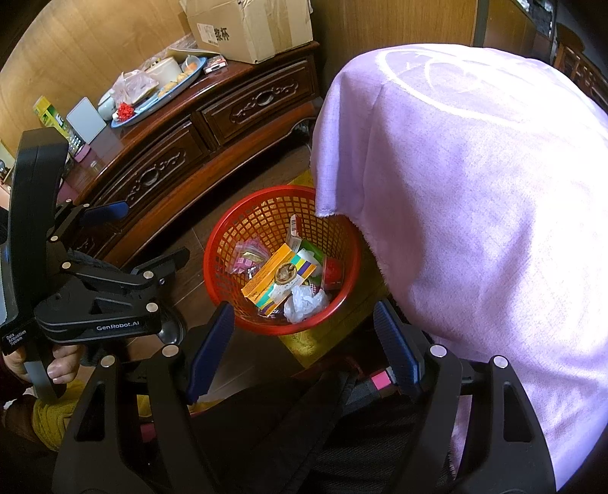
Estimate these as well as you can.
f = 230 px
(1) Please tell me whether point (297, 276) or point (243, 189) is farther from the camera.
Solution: point (243, 189)
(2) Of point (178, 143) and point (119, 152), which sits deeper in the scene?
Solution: point (178, 143)
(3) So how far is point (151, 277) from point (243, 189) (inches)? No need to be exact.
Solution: 28
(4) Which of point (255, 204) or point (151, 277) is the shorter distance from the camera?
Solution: point (151, 277)
